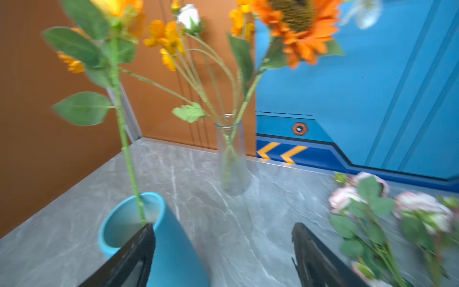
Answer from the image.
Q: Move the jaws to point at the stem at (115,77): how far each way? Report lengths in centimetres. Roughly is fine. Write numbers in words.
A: thirteen centimetres left and six centimetres up
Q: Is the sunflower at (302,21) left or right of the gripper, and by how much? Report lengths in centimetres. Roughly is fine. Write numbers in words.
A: eight centimetres right
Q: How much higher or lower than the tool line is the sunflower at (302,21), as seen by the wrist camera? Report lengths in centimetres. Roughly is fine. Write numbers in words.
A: eleven centimetres up
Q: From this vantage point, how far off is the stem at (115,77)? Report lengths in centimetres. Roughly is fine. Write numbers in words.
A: twenty centimetres
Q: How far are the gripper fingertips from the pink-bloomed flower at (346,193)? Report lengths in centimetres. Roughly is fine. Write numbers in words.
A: thirty-nine centimetres
